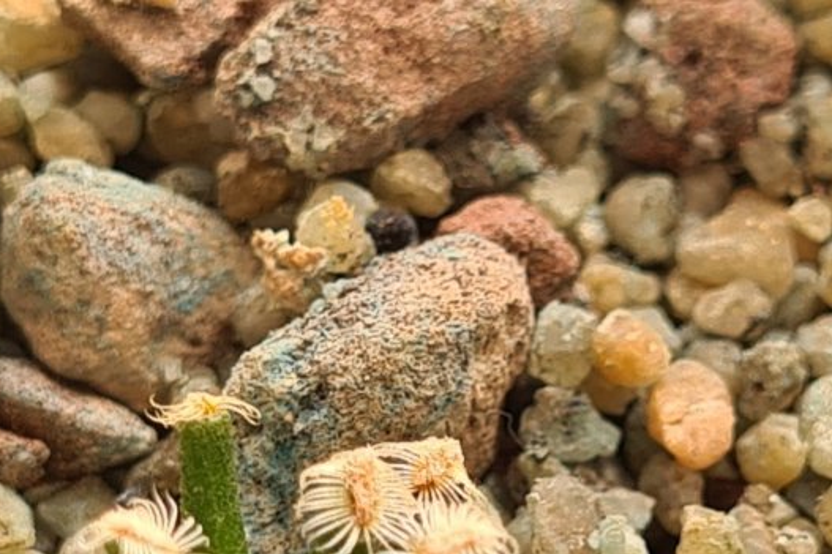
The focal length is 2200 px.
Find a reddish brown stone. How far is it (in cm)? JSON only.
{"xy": [59, 419], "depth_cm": 14.2}
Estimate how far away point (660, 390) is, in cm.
14.6
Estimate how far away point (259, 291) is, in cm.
14.8
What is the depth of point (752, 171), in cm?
15.8
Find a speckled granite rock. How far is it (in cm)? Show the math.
Location: (371, 351)
Opposite edges: (245, 490), (517, 262)
Size in pixels = √((517 − 245)² + (490 − 262)²) = 355 px
Real size ≈ 2.2 cm
Depth = focal length × real size / size in pixels = 2200 × 2.2 / 355 = 13.6 cm
